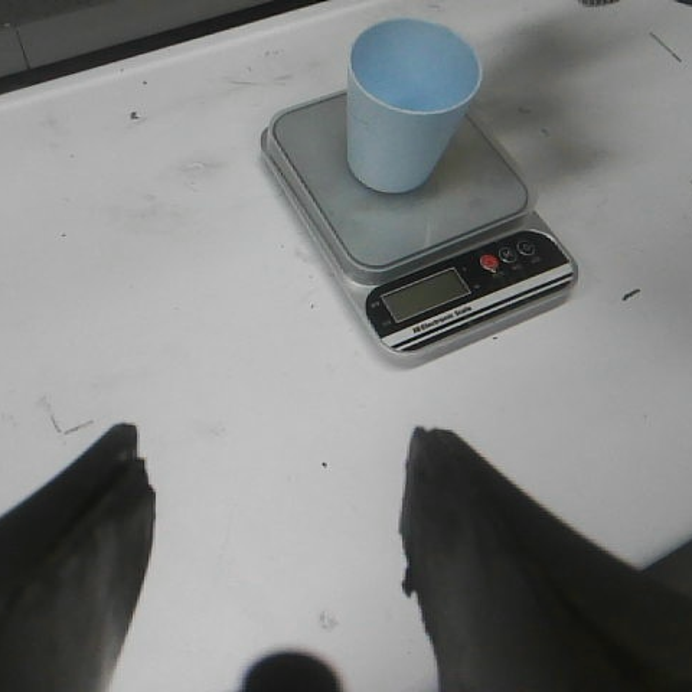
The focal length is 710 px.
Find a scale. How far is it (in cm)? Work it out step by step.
Location: (447, 263)
Edge pixels: (329, 262), (506, 155)
Size in pixels = √((506 - 329)² + (262 - 155)²) = 207 px
Real size ≈ 14.4 cm
Depth = focal length · real size / size in pixels = 710 · 14.4 / 207 = 49.4 cm
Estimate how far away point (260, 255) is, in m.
0.47
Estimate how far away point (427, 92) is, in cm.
44.3
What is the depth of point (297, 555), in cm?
37.7
